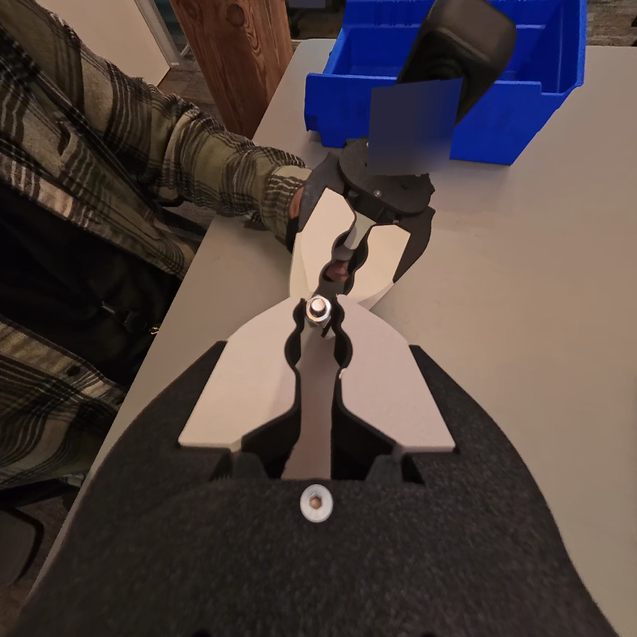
camera depth of the wooden post at (238,58)	58.5 cm
camera-nearest of the nut at (318,319) and the point at (502,425)	The nut at (318,319)
lens-to-point at (532,465) distance	24.7 cm
closer one (the point at (429,363), the point at (505,399))	The point at (429,363)
camera range to the point at (188,444)	6.2 cm
